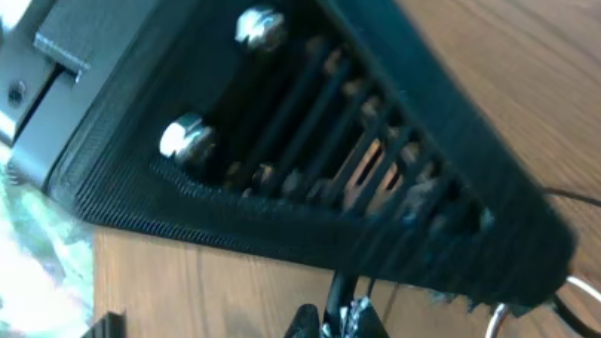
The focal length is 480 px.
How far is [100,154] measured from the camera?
2.76 inches

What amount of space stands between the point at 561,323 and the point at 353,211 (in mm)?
303

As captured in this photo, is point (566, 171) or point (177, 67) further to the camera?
point (566, 171)

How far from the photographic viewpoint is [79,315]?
1115 mm

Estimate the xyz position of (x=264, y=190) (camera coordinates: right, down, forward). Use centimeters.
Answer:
(-0.5, 0.3, 7.6)

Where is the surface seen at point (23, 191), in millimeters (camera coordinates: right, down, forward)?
(-514, 43, 914)

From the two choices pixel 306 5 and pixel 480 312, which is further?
pixel 480 312

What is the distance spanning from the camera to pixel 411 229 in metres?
0.07

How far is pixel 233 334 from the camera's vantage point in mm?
502

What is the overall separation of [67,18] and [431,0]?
574mm

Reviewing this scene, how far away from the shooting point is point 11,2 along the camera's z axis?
10.9 centimetres

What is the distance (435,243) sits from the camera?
75mm

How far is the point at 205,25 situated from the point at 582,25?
45.7cm

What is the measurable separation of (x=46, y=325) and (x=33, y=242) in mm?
245

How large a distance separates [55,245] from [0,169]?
198 millimetres

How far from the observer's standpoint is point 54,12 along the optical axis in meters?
0.08

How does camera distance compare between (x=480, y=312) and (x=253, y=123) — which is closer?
(x=253, y=123)

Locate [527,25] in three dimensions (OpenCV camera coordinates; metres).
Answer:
(0.225, -0.141, 0.465)

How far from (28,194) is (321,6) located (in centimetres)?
99.2

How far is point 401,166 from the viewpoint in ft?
0.26

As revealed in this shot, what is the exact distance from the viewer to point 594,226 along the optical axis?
12.93 inches
